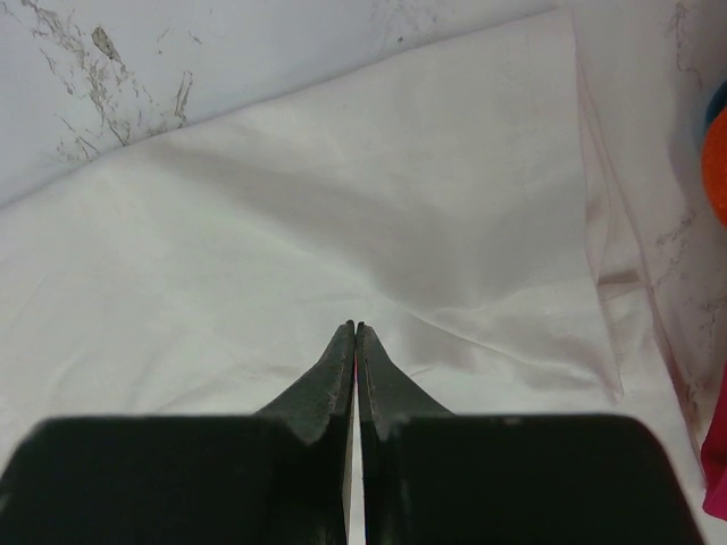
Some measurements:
The depth of pixel (496, 349) is 19 cm.
The depth at pixel (108, 395) is 23 cm.
The camera sees pixel (581, 70) at a depth of 16 cm.
The depth at pixel (520, 210) is 17 cm.
The 3D distance between pixel (44, 101) and pixel (581, 70) comes to 22 cm.
The distance between the lens and pixel (44, 101) is 19 cm.
